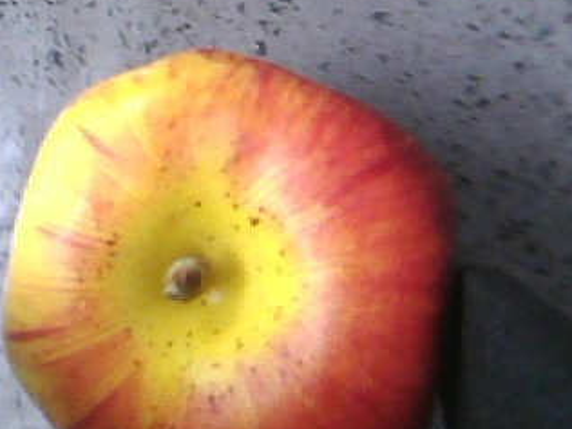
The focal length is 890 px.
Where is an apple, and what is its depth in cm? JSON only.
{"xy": [230, 268], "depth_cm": 11.5}
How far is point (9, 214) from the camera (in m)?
0.189
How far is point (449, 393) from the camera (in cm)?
11.1
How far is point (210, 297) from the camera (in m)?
0.115
